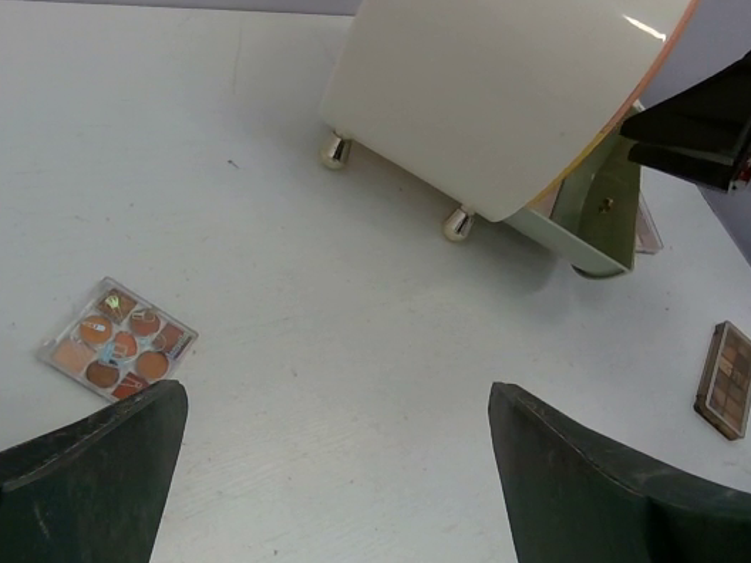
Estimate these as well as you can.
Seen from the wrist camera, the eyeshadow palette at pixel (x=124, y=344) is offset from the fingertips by 14 cm to the left.
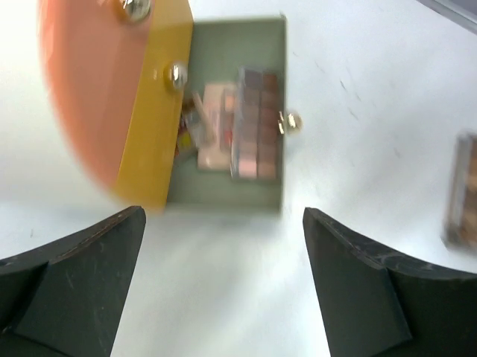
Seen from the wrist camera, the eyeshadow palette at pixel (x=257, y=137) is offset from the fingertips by 3 cm to the right.
